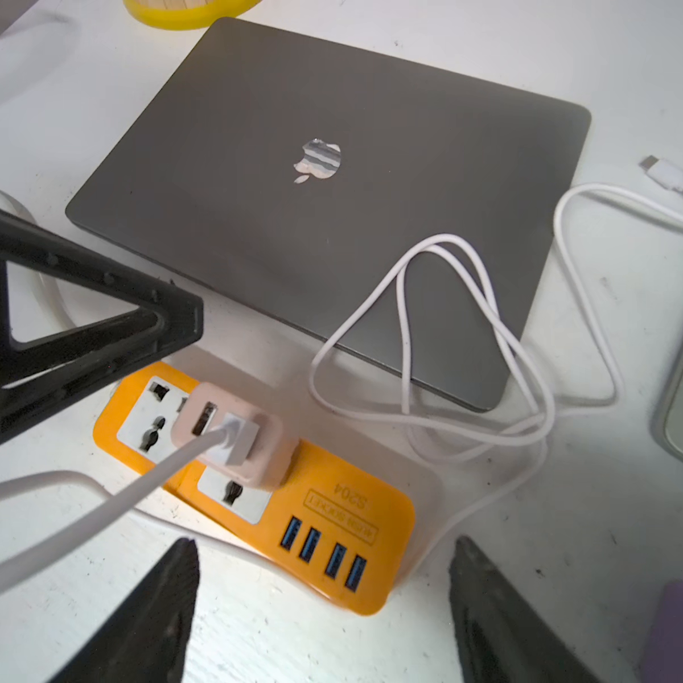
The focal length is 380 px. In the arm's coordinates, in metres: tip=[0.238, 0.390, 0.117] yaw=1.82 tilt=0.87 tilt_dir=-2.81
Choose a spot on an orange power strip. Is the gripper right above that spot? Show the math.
Orange power strip: at (331, 525)
Spot straight below the gripper: (334, 540)
Error right in the picture: about -0.001 m
Error up in the picture: about 0.005 m
Picture right, in the arm's axes = (cos(yaw), sin(yaw)) = (cos(1.82), sin(1.82)) = (-0.247, 0.969)
Picture up, in the arm's axes = (-sin(yaw), cos(yaw)) = (-0.969, -0.247)
Move = error right * picture right + error up * picture up = -0.001 * (-0.247, 0.969) + 0.005 * (-0.969, -0.247) = (-0.005, -0.002) m
New position = tip + move = (0.238, 0.390) + (-0.005, -0.002) = (0.233, 0.388) m
Length of the move = sqrt((-0.005)^2 + (-0.002)^2) = 0.005 m
Lined up (within 0.02 m)? 0.005 < 0.02, so yes
